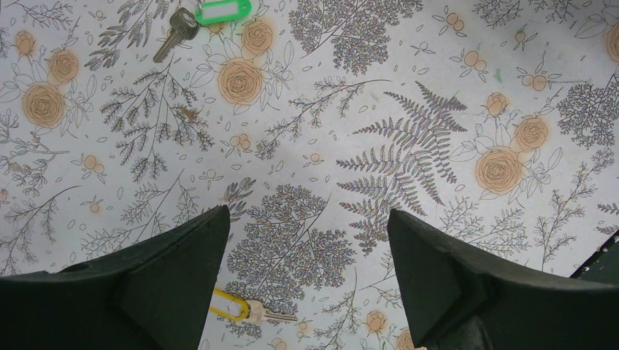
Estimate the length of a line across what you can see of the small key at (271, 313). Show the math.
True size ≈ 4.3 cm
Edges: (250, 311), (295, 316)
Size in the image = sqrt((295 - 250)^2 + (316 - 311)^2) = 45 px
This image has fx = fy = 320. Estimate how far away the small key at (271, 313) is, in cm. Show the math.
Distance from the camera = focal length * true size / size in the image = 320 * 4.3 / 45 = 30.6 cm
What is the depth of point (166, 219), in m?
0.288
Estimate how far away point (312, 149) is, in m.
0.276
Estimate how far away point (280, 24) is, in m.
0.267
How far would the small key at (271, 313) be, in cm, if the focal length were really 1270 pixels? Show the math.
Distance from the camera = focal length * true size / size in the image = 1270 * 4.3 / 45 = 121.4 cm
